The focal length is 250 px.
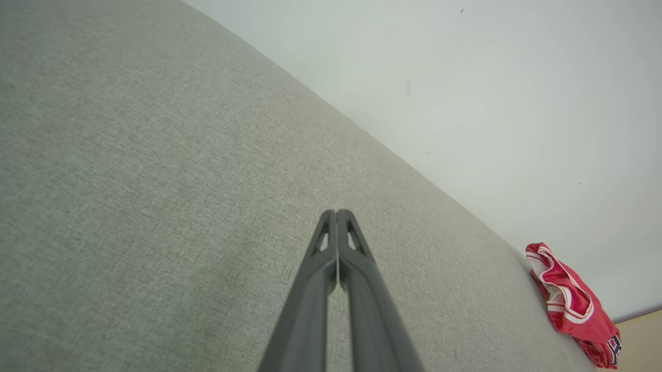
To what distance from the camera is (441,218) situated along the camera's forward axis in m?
0.361

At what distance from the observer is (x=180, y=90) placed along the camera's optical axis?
0.218m

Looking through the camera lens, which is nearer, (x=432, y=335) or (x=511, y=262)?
(x=432, y=335)

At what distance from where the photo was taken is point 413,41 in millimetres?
511

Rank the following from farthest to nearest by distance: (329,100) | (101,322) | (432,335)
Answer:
(329,100), (432,335), (101,322)

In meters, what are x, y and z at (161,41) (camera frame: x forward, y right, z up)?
(0.253, -0.170, 0.139)

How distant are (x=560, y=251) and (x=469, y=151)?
53.3cm

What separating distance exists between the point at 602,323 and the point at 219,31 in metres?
0.774

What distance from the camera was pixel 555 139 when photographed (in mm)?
591

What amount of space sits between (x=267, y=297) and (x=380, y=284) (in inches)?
4.26

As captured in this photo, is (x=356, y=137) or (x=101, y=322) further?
(x=356, y=137)

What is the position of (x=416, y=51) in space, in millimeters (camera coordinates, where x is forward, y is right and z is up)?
(522, 180, 261)

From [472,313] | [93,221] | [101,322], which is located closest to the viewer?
[101,322]

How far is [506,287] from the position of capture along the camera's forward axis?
354 mm

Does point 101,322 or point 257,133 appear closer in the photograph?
point 101,322

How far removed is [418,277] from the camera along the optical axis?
244 millimetres

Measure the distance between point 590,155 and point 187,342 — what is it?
0.870 m

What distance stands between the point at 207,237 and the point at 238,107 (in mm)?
142

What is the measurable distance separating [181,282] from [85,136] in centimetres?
10.6

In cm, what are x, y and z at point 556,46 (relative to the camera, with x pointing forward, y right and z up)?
(47.7, 44.8, 26.0)

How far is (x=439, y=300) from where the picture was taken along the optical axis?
24.2 cm

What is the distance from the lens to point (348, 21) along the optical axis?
50.5cm

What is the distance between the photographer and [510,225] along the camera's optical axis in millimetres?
762
